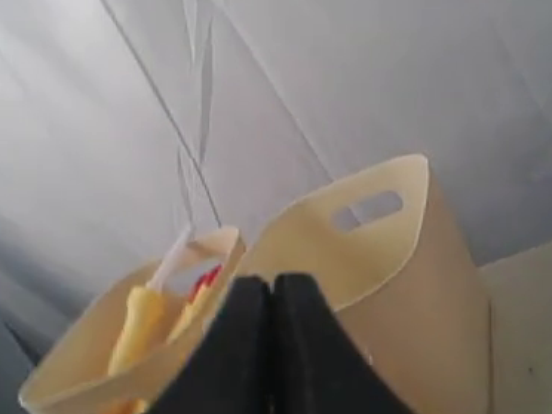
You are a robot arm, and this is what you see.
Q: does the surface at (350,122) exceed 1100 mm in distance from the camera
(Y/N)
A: N
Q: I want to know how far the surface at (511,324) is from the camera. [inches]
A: approximately 25.3 in
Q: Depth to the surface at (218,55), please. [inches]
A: approximately 33.4 in
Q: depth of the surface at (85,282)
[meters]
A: approximately 1.079 m
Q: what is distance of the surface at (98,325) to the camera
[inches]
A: approximately 29.6 in
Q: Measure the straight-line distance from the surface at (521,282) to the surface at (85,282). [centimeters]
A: approximately 63.8 cm
